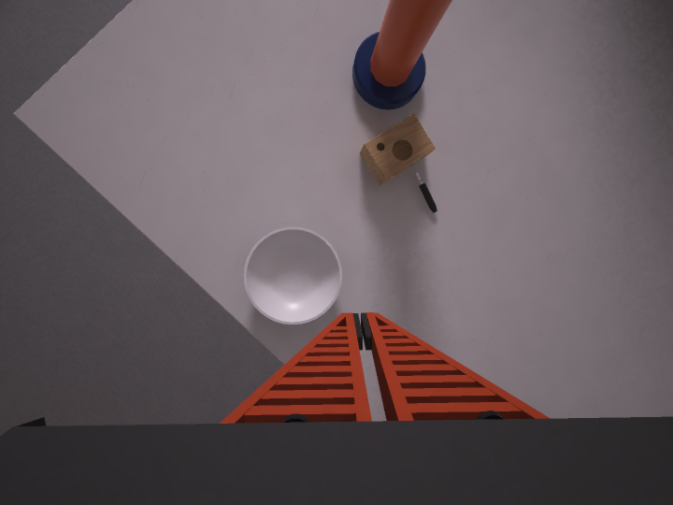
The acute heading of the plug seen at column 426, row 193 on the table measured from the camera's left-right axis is 63°.
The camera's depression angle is 85°.
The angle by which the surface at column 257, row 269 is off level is 48°.
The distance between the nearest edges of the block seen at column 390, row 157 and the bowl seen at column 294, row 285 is 10 centimetres.
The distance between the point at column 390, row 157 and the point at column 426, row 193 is 7 centimetres.
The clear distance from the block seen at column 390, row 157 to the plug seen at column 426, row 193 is 1 centimetre.
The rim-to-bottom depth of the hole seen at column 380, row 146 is 1 centimetre.
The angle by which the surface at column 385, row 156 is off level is 0°.
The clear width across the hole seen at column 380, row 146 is 1 centimetre.
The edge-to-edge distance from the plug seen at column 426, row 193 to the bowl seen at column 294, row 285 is 14 centimetres.
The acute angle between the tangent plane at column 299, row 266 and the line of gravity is 90°.
